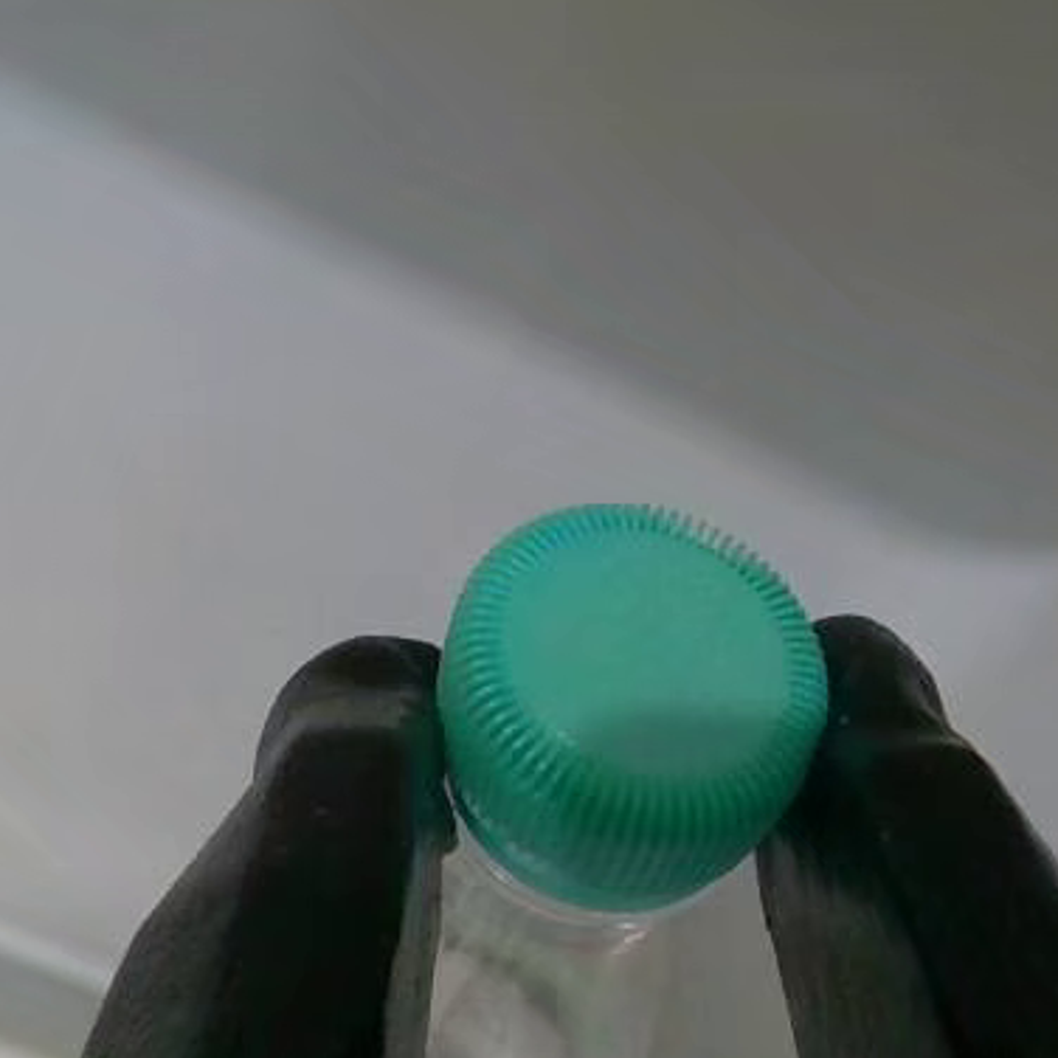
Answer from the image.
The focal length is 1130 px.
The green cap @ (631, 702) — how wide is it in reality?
0.028 metres
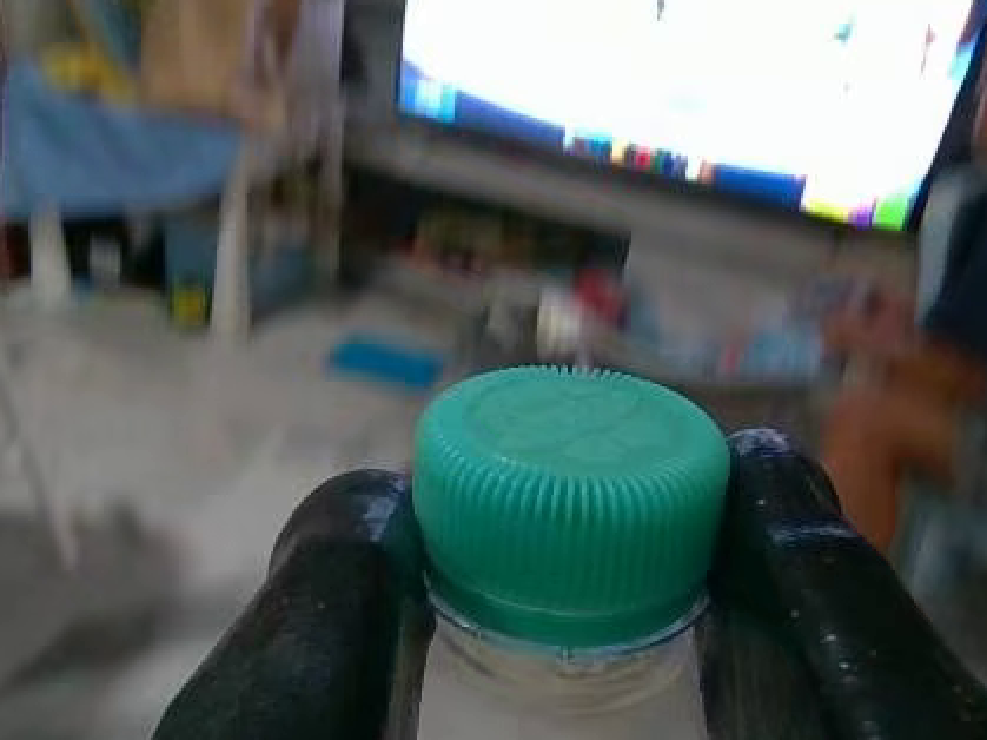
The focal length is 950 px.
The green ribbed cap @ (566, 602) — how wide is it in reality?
0.027 metres
